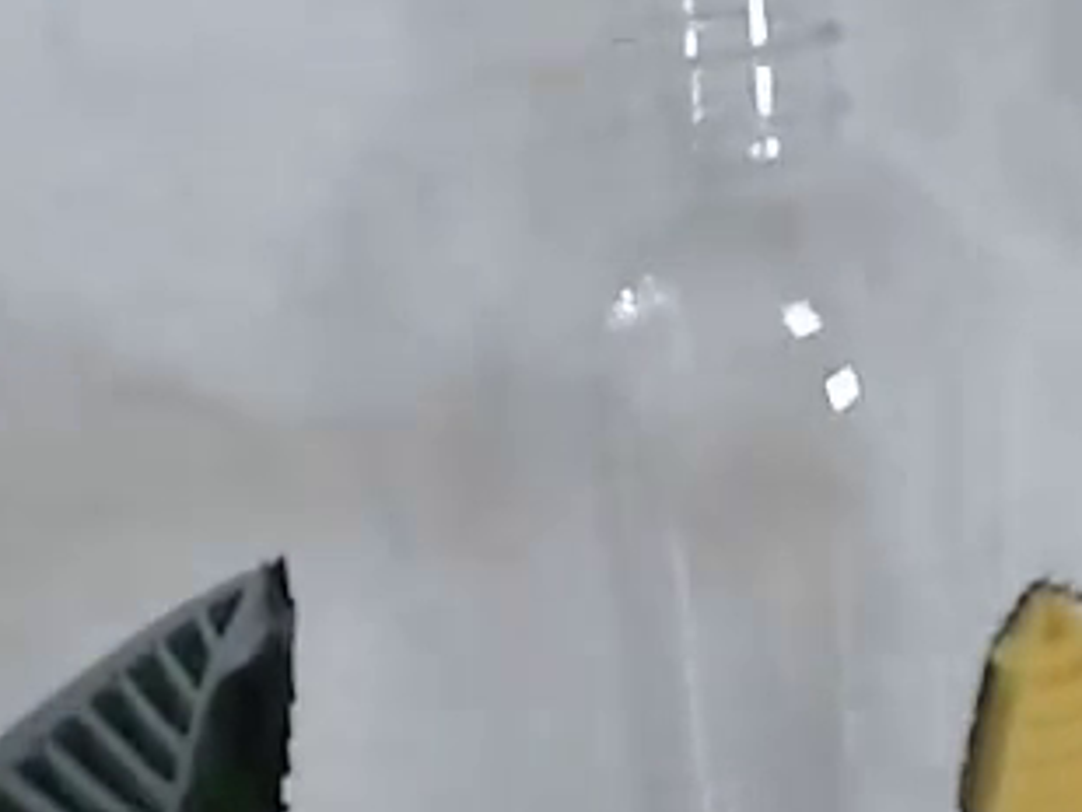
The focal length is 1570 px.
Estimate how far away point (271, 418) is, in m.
0.170
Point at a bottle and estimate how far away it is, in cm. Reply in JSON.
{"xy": [803, 407], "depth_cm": 16.4}
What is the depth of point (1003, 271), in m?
0.158
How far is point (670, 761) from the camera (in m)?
0.176
